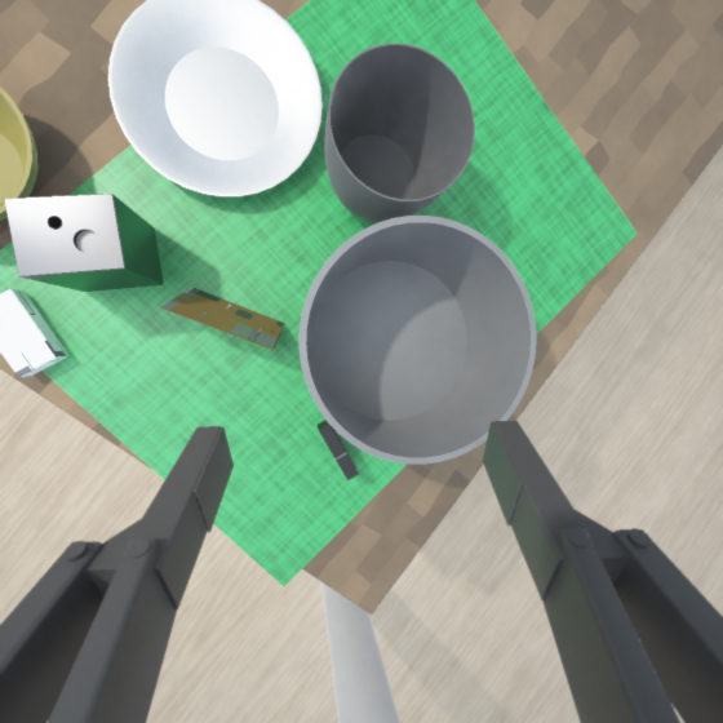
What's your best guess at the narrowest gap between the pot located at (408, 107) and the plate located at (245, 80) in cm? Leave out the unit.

1.4

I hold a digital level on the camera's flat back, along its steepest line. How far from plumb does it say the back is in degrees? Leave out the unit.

79

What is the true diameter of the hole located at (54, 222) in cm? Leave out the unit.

0.9

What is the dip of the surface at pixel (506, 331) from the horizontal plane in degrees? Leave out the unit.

87

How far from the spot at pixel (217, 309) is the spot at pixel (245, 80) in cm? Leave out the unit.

20.2

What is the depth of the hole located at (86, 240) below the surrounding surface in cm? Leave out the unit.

0.4

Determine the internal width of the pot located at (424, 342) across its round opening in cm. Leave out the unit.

17.2

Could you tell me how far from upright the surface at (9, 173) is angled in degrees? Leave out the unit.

89

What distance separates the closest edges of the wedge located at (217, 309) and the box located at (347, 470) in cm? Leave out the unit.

8.2

